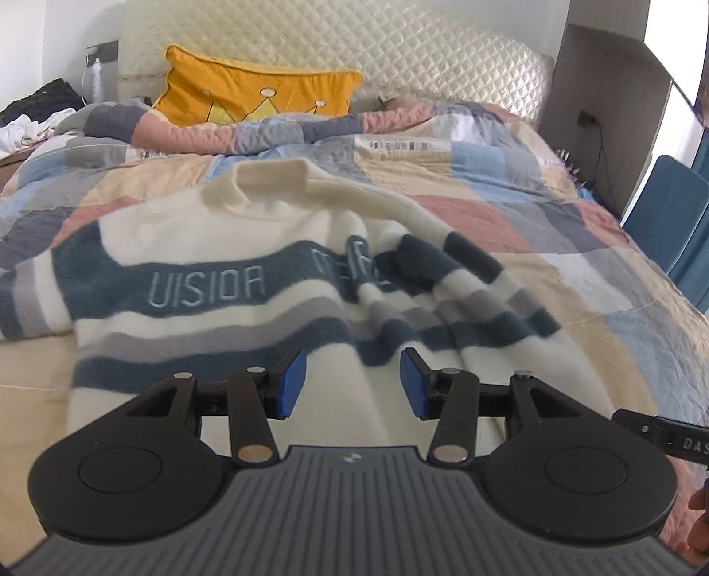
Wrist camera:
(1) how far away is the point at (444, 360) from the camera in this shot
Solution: Approx. 30.3 cm
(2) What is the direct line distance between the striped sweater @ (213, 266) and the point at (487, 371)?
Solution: Approx. 31.8 cm
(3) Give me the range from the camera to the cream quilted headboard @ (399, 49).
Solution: Approx. 100.5 cm
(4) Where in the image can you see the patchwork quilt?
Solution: (510, 222)
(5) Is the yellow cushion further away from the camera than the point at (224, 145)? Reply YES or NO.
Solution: YES
